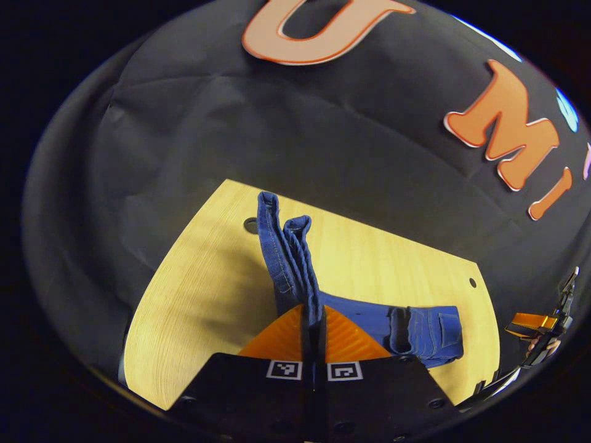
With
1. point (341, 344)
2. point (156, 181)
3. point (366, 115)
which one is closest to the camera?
point (341, 344)

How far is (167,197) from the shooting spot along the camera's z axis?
1.729ft

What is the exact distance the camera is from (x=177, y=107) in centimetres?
33.9

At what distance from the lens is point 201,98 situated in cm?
33.7

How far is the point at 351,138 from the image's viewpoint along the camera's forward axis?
0.399m

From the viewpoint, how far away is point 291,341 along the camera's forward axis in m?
0.086

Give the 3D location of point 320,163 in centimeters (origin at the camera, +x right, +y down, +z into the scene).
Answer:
(6.1, -16.5, 47.4)

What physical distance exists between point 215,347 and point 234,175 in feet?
1.558

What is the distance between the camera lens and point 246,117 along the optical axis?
39.7 cm

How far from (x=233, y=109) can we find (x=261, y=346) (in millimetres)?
496

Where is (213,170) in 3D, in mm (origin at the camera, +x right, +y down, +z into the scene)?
(-234, -165, 511)

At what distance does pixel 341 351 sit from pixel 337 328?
25mm

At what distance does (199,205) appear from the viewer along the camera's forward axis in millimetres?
591

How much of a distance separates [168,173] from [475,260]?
3.899ft

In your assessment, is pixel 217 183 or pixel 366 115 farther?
pixel 217 183

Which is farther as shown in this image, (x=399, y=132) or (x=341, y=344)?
(x=399, y=132)

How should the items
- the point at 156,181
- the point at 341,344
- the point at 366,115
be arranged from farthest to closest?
the point at 156,181 → the point at 366,115 → the point at 341,344

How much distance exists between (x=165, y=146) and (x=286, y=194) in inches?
15.53

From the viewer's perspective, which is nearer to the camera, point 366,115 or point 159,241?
point 366,115

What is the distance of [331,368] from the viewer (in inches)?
2.28

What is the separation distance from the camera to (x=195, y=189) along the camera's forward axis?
1.796 ft

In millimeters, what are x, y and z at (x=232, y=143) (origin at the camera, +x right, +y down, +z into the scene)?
(-166, -226, 454)

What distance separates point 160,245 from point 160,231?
0.077m
